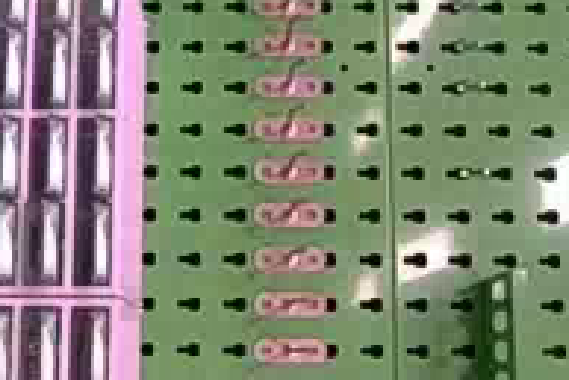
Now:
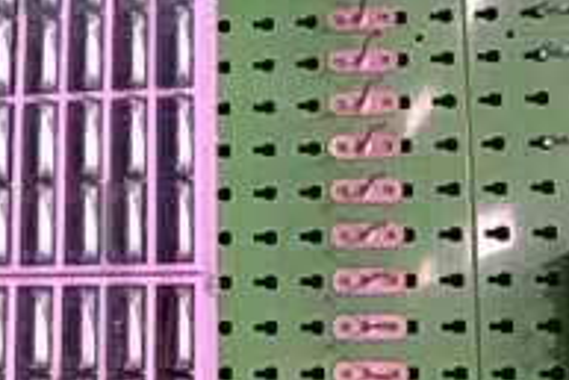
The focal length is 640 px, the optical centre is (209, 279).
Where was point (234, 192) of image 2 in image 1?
[159, 214]
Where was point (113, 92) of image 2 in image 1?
[33, 111]
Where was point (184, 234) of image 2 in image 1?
[100, 257]
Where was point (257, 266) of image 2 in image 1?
[181, 288]
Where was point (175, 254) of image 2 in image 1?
[91, 277]
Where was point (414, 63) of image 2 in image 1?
[338, 91]
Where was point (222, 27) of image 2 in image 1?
[152, 49]
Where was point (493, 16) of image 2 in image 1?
[415, 49]
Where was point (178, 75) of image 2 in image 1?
[99, 96]
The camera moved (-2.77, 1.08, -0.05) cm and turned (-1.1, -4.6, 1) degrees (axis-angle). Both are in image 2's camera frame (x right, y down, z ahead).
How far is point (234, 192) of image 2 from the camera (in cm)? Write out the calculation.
In image 1: (159, 214)
Lens distortion: small
Without the rotation = (159, 214) rotated by (1.1, 4.6, -1) degrees = (209, 202)
Disparity in x = 209 - 234 = -25 px
Pixels from centre = 209 - 209 = 0 px
Depth = (focal length * move right - pixels from centre * move ahead) / disparity = (640 * (-2.77) - 0 * (-0.05)) / (-25) = (-1772.8 - 0) / (-25) = -1772.8 / (-25) = 70.9 cm
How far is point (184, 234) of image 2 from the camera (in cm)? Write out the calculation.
In image 1: (100, 257)
Lens distortion: small
Without the rotation = (100, 257) rotated by (1.1, 4.6, -1) degrees = (152, 246)
Disparity in x = 152 - 184 = -32 px
Pixels from centre = 152 - 209 = -57 px
Depth = (focal length * move right - pixels from centre * move ahead) / disparity = (640 * (-2.77) - (-57) * (-0.05)) / (-32) = (-1772.8 - 2.85) / (-32) = -1775.65 / (-32) = 55.5 cm
